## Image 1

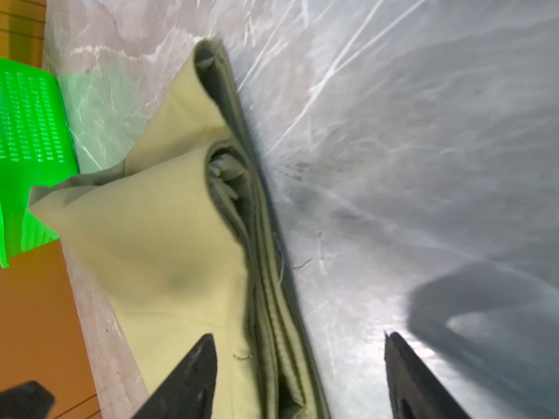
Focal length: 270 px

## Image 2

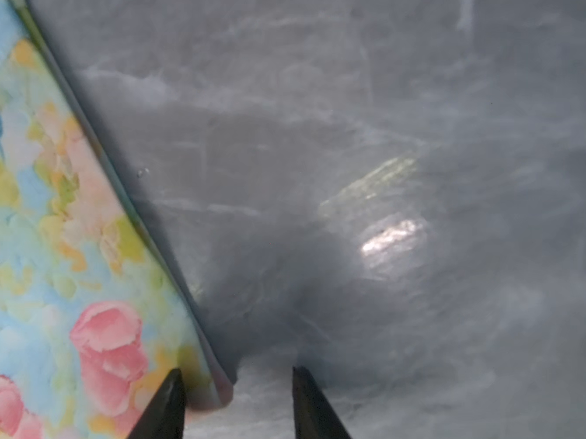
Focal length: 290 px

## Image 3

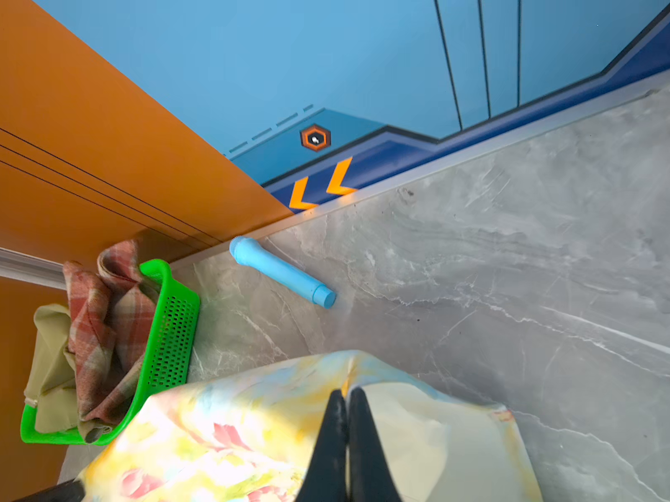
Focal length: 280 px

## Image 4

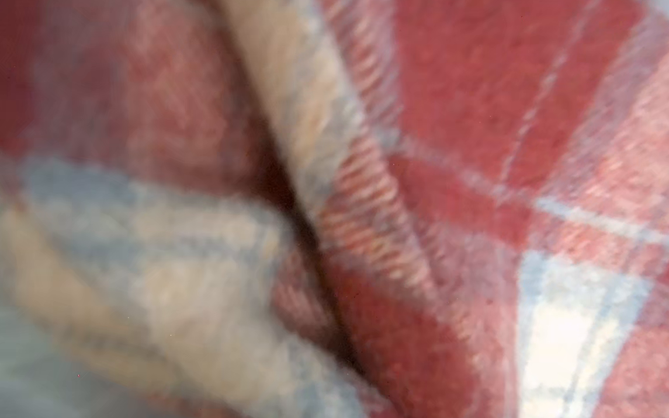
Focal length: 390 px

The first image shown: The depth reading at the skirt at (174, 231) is 5.8 in.
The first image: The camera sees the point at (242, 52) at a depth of 5.5 in.
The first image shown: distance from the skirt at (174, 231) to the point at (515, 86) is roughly 5.9 in
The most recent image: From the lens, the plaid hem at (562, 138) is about 3.3 in away.
